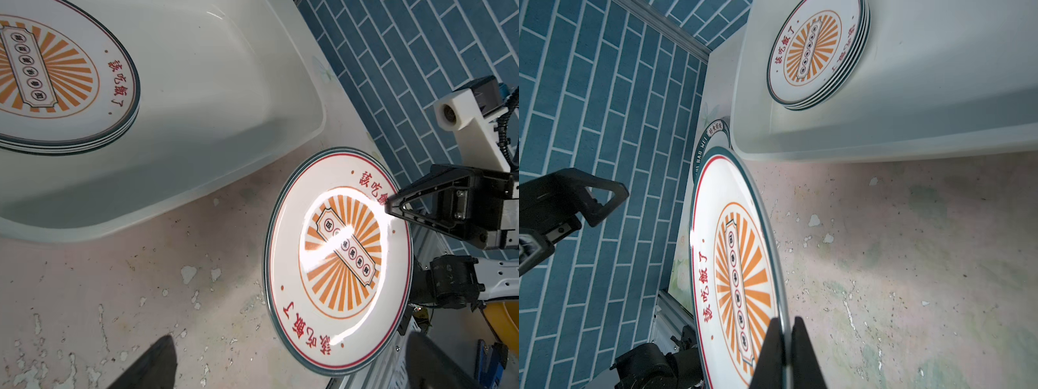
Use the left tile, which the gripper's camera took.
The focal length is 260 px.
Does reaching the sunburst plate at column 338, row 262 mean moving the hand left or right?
Confirmed: right.
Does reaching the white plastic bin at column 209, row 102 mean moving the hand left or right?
Confirmed: left.
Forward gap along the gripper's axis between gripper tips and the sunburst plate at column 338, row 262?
About 4.6 inches.
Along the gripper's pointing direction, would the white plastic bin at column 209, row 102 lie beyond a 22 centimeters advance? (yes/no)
Yes
